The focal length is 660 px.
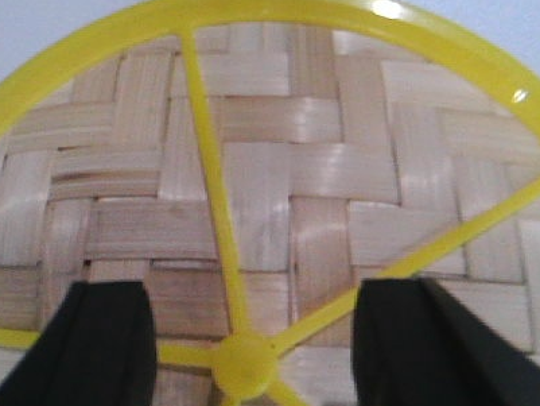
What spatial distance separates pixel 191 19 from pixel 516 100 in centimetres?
9.0

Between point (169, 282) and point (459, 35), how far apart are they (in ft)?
0.335

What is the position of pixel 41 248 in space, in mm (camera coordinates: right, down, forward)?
(-57, 11, 164)

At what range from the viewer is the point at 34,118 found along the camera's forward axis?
0.587ft

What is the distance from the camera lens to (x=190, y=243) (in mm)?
158

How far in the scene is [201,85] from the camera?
17.4 cm

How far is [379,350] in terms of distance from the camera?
9.9 cm

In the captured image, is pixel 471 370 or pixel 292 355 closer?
pixel 471 370

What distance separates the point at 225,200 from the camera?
0.525 feet

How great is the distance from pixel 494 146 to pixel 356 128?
3.5cm

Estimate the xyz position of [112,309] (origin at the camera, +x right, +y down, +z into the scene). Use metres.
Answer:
(-0.025, 0.017, 0.104)

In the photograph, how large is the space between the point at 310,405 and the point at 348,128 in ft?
0.217

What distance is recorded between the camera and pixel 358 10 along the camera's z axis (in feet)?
0.596

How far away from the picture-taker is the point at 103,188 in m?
0.166

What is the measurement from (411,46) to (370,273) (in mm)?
65

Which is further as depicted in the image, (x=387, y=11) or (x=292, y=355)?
(x=387, y=11)

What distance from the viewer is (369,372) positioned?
10.4cm

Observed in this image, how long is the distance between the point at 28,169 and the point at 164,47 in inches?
1.94

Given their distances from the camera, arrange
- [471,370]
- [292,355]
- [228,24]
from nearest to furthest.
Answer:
[471,370]
[292,355]
[228,24]

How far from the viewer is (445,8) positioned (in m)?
0.335

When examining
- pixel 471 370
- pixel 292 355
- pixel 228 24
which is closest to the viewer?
pixel 471 370

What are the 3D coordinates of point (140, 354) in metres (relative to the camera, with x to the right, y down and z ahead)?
(-0.020, 0.023, 0.101)

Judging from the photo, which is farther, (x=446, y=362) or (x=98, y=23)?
(x=98, y=23)
